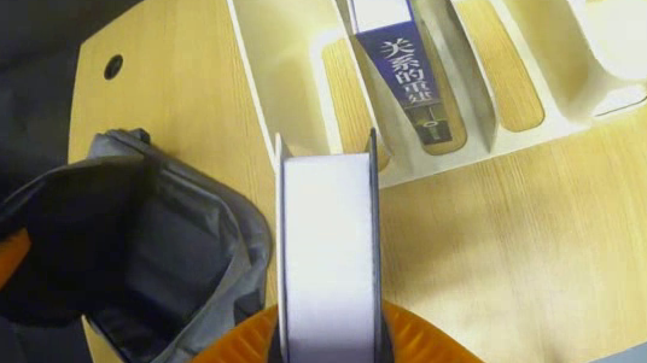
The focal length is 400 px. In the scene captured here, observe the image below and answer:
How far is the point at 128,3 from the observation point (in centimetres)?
63.0

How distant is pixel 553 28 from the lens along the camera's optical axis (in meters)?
0.252

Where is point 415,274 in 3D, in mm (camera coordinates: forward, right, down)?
(364, 90, 105)

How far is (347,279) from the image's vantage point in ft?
0.412

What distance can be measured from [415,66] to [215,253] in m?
0.359

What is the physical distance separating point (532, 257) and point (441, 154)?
0.146 meters

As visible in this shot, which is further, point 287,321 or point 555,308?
point 555,308

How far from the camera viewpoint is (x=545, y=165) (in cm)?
32.7

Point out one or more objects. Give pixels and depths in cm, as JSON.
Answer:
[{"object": "thin white book", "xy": [330, 315], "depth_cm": 12.3}, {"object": "wooden table", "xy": [583, 218], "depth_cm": 30.4}]

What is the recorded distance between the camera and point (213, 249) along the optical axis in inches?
17.98

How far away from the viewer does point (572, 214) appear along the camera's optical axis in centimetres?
30.9

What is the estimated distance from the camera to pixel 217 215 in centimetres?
43.8

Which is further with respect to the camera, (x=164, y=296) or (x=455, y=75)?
(x=164, y=296)

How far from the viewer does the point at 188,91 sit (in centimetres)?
54.7

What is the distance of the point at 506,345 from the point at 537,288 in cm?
7.0

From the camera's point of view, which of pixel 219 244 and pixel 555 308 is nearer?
pixel 555 308

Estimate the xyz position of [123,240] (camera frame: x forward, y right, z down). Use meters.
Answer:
(0.498, -0.286, 0.100)

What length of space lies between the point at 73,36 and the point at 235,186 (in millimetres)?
601
